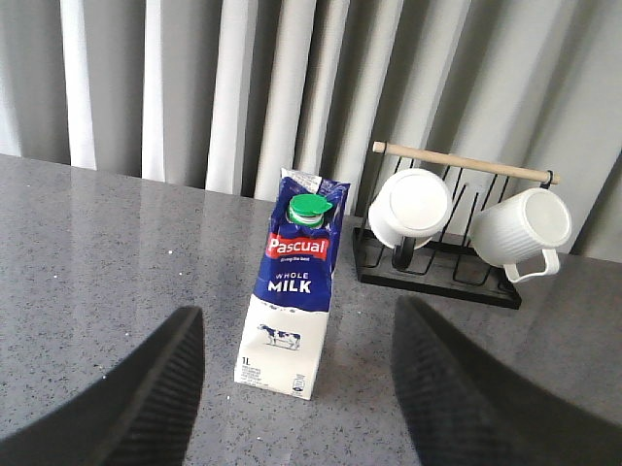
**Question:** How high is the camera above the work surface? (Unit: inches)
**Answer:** 14.5

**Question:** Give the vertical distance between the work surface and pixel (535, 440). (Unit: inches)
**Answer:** 12.5

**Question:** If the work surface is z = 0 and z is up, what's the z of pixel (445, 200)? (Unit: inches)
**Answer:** 5.8

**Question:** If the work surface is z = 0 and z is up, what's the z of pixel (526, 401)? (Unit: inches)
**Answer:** 12.4

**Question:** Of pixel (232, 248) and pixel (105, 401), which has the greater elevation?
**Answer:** pixel (105, 401)

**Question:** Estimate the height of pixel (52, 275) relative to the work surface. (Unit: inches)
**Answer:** 0.0

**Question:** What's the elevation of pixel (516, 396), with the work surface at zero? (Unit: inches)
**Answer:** 12.4

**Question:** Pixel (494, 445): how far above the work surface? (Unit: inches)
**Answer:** 12.3

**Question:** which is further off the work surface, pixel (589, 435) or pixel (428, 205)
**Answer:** pixel (589, 435)

